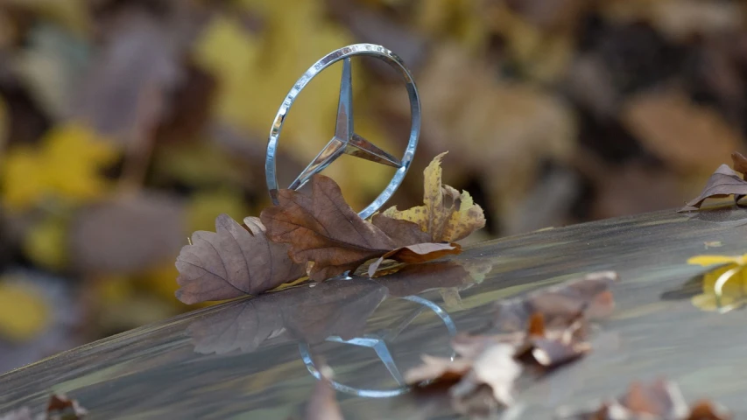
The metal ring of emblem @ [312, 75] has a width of 70 mm.
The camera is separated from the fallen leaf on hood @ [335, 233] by 544 mm.
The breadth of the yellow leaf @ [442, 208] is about 33 mm.
